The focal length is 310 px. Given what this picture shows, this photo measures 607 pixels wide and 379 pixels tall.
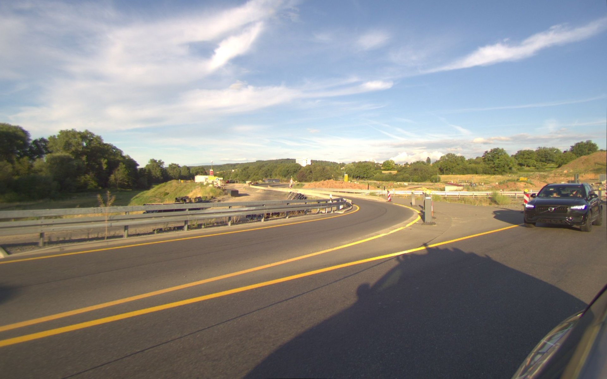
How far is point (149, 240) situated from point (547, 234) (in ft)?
40.6

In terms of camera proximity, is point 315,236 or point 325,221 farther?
point 325,221

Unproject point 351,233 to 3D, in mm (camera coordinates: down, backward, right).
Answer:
(1547, -10517, 1731)

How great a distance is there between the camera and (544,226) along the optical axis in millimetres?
12511

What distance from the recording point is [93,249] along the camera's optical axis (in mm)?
7645

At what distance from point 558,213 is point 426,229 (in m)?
4.71

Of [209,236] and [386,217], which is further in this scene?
[386,217]

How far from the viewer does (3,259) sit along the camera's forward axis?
6542 millimetres

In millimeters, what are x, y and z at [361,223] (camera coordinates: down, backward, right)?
(1592, -13738, 2726)

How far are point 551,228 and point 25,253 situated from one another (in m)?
16.3

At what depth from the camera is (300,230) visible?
452 inches

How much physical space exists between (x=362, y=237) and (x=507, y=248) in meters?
3.73

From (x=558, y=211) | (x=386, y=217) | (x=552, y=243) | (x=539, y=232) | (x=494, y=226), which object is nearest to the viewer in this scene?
(x=552, y=243)

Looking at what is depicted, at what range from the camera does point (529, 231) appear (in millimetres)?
10937

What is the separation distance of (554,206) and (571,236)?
185 cm

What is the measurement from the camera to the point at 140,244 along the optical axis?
827 cm

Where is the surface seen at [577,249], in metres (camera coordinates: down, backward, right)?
(1.52, -7.83, 6.94)

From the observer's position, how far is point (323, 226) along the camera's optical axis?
12508 mm

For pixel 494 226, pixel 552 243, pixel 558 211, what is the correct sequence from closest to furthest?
pixel 552 243, pixel 558 211, pixel 494 226

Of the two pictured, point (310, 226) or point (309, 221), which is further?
point (309, 221)

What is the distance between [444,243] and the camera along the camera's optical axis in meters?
8.78

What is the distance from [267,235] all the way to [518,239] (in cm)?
763

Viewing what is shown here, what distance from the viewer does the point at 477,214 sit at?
18553 mm
